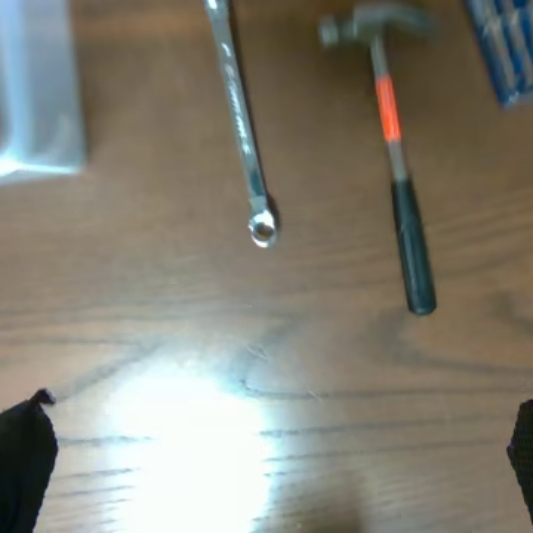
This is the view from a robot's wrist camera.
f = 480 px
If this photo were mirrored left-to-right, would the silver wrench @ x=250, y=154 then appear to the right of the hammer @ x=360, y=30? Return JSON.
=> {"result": "yes"}
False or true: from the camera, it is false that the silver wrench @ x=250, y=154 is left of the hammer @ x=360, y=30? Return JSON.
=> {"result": "false"}
